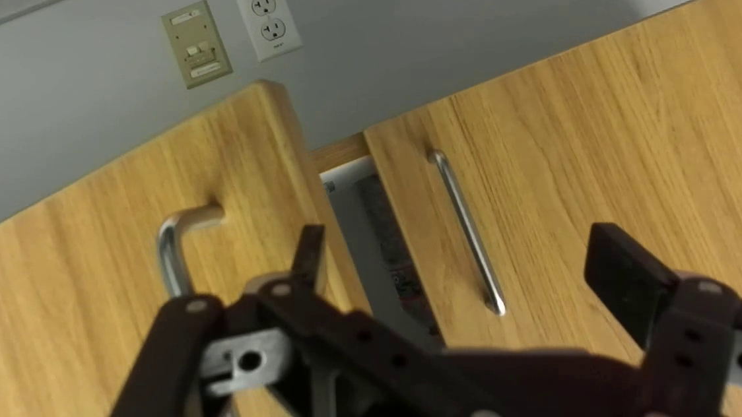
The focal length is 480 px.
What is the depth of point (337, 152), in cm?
33.5
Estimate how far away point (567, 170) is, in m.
0.326
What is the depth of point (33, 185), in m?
0.710
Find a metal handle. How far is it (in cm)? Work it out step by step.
Pixel: (438, 158)
Opposite edges: (436, 150), (501, 315)
Size in pixels = √((501 - 436)² + (315 - 150)²) = 177 px
Actual size ≈ 10.9 cm
Distance from the camera = focal length × actual size / size in pixels = 480 × 10.9 / 177 = 29.6 cm
